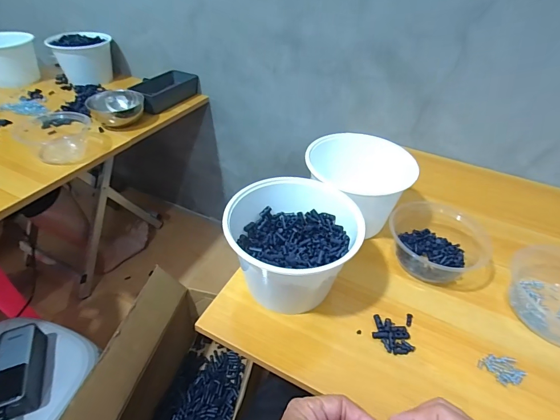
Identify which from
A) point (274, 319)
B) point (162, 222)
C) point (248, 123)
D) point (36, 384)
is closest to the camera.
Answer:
point (274, 319)

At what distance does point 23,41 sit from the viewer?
3.086 ft

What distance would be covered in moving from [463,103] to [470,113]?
1.10 inches

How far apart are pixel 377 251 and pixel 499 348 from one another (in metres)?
0.194

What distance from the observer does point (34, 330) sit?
22.58 inches

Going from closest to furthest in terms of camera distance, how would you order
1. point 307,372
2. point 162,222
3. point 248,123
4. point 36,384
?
1. point 307,372
2. point 36,384
3. point 248,123
4. point 162,222

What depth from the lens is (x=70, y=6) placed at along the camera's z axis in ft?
3.303

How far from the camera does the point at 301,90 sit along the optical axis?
81.4 centimetres

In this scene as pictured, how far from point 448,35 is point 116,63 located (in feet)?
3.011

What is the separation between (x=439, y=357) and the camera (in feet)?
1.311

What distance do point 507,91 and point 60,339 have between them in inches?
37.53

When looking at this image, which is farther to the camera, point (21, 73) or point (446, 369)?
point (21, 73)

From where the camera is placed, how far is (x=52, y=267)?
119.4 centimetres

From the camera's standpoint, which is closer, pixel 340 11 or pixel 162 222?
pixel 340 11

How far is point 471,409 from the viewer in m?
0.357

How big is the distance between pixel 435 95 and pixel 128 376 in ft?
2.710

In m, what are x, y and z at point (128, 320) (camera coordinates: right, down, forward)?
(-0.294, 0.213, 0.648)

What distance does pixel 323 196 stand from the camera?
1.564ft

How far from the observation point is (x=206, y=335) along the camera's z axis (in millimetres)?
413

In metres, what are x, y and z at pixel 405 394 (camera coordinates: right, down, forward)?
(0.137, 0.201, 0.366)

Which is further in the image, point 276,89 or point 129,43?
point 129,43

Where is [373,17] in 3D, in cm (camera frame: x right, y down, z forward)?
(18.7, -38.4, 67.2)

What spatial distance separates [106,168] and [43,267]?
0.520 m
